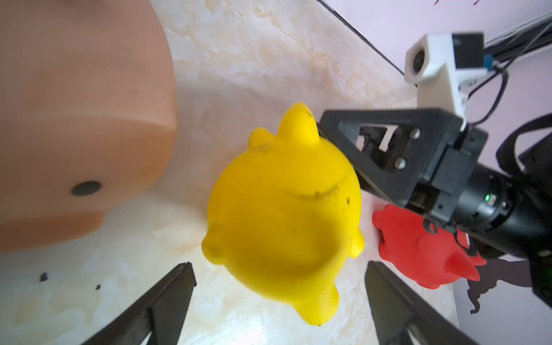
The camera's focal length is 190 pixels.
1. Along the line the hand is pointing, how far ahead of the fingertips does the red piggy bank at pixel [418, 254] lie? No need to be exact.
12 centimeters
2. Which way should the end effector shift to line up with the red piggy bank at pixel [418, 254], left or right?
Right
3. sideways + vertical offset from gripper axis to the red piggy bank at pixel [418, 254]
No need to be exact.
19 centimeters right and 12 centimeters down
